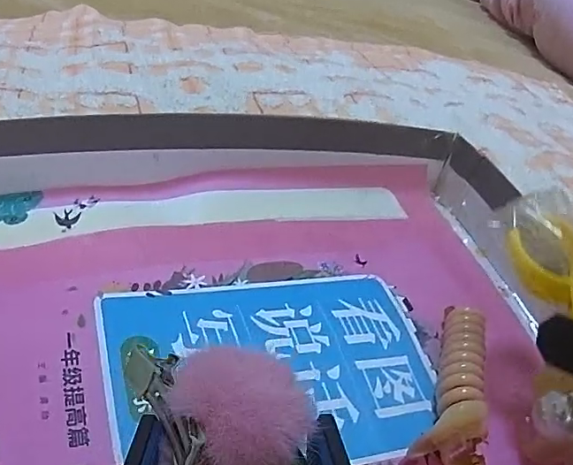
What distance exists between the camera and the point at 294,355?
0.618 feet

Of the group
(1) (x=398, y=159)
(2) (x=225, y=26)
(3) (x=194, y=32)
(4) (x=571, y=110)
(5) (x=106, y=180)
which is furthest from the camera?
(4) (x=571, y=110)

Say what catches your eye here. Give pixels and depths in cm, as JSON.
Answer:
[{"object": "beige spiral clip", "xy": [458, 392], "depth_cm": 17.2}, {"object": "pink fluffy pompom hair clip", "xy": [236, 430], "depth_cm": 9.1}]

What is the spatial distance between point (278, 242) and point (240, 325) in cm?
5.7

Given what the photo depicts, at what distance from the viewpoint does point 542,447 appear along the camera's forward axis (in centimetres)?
17.3

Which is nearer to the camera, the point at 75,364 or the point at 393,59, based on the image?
the point at 75,364

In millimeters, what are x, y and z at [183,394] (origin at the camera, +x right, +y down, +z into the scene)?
(-19, 30, 98)

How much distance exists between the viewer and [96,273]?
0.201m

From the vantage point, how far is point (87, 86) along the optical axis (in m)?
0.326

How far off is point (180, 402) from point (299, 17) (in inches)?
22.13

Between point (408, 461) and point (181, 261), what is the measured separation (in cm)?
11.7

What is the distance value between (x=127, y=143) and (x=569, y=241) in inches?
7.40

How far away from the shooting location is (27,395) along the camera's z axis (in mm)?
152

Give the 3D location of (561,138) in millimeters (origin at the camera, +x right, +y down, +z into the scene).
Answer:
(264, -96, 474)

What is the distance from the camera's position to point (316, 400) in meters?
0.176

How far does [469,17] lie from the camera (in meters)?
0.931

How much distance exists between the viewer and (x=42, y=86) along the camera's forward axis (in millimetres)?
318

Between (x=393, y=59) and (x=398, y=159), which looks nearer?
(x=398, y=159)
